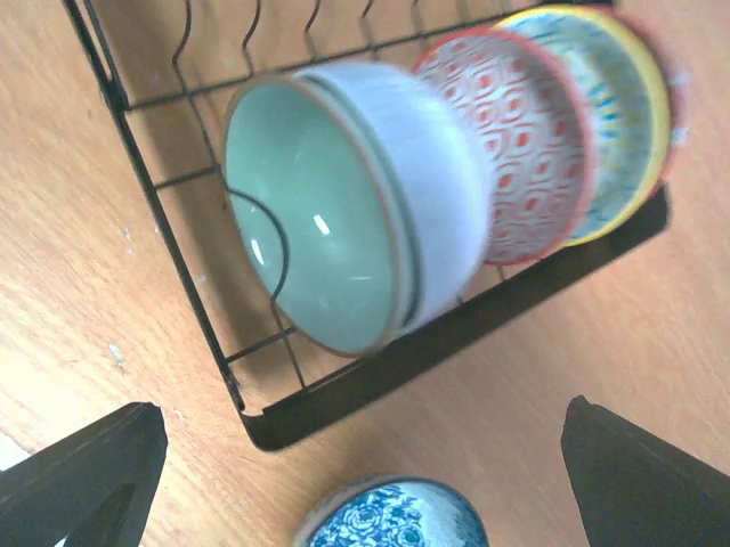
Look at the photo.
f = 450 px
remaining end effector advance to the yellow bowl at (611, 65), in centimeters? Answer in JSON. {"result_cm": 15.3}
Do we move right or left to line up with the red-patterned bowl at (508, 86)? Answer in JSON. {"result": "right"}
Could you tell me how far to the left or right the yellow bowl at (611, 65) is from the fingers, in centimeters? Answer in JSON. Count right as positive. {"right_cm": 11.2}
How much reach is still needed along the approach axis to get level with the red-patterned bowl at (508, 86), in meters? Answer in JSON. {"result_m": 0.145}
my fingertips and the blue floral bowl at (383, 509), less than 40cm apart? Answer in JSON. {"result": true}
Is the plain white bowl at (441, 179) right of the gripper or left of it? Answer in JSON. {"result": "right"}
